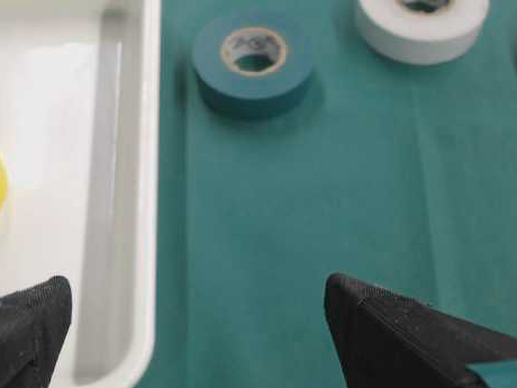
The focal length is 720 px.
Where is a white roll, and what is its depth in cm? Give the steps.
Position in the image: (424, 33)
Opposite edges: (360, 32), (480, 32)
Apparent size = 480 - 360 = 120 px
True size: about 6.9 cm
Depth = focal length * true size / apparent size = 720 * 6.9 / 120 = 41.4 cm
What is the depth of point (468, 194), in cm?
37.9
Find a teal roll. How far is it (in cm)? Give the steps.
Position in the image: (252, 55)
Opposite edges: (194, 64), (313, 64)
Apparent size = 313 - 194 = 119 px
True size: about 6.7 cm
Depth = focal length * true size / apparent size = 720 * 6.7 / 119 = 40.5 cm
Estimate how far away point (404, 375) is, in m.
0.116
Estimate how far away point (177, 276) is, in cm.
36.3
